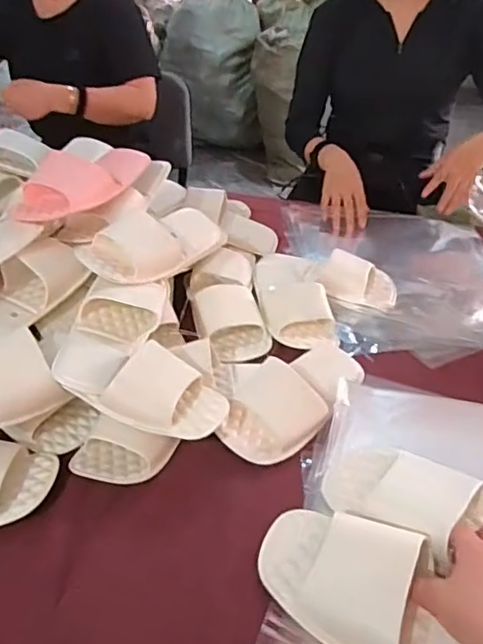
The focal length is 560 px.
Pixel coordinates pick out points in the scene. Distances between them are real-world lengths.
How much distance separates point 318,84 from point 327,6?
0.560 ft

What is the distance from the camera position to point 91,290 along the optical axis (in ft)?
2.442

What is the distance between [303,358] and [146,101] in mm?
936

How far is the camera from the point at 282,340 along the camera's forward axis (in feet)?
2.698

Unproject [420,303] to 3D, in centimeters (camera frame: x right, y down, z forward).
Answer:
(30.1, -3.3, 95.3)

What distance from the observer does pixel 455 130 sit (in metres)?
1.454

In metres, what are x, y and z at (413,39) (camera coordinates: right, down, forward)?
(0.384, -0.634, 1.236)

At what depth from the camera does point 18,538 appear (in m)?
0.574

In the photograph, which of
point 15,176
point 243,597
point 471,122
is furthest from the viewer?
point 471,122

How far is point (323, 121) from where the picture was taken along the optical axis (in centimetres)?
137.5

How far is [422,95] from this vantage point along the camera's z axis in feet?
4.211

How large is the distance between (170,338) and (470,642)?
51.0cm

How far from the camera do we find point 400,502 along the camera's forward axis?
567 mm

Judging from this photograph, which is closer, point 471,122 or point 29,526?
point 29,526

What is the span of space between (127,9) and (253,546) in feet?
4.335

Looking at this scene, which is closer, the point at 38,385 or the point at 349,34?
the point at 38,385

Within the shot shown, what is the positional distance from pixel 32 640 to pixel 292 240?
31.73 inches

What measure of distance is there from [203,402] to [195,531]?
0.141m

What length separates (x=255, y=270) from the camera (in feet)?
3.149

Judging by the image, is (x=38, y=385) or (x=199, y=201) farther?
(x=199, y=201)

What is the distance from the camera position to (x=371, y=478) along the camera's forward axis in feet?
1.972

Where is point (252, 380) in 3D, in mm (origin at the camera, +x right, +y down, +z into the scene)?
(13, 74, 708)

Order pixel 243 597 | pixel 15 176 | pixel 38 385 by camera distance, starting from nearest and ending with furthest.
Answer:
pixel 243 597
pixel 38 385
pixel 15 176
